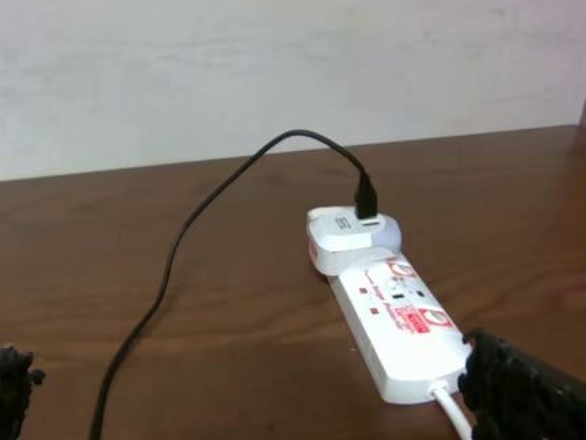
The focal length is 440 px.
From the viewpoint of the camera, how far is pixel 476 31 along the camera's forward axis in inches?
24.03

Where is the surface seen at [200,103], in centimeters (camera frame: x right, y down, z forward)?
(-12.4, -15.3, 57.3)

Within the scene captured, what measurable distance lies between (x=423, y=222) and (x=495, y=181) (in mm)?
133

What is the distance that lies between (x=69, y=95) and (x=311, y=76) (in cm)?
31.3

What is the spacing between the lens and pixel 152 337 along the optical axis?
32.4 centimetres

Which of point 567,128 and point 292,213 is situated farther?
point 567,128

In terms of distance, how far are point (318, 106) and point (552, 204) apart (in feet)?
0.975

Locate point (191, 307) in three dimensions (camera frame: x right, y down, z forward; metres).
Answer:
(-0.083, 0.072, 0.353)

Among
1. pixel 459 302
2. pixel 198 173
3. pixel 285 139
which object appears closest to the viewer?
pixel 459 302

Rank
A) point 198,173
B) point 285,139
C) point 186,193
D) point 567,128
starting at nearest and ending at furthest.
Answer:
point 186,193 < point 198,173 < point 285,139 < point 567,128

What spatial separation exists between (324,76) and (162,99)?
217 millimetres

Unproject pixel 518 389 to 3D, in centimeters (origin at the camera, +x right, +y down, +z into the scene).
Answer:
(3.9, 3.0, 8.3)

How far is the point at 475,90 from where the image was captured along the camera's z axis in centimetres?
65.3

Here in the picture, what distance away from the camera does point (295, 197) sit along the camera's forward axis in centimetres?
51.2

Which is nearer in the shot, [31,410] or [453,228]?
[31,410]

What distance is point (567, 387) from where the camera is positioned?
0.075 m

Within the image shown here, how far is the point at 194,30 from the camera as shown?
20.77 inches

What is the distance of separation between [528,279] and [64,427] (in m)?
0.368

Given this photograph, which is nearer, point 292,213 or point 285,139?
point 292,213

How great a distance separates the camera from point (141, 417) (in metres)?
0.266

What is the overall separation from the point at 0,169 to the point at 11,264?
0.224 metres

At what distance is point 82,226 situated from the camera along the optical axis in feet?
1.512

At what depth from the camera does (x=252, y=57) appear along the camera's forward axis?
22.03 inches
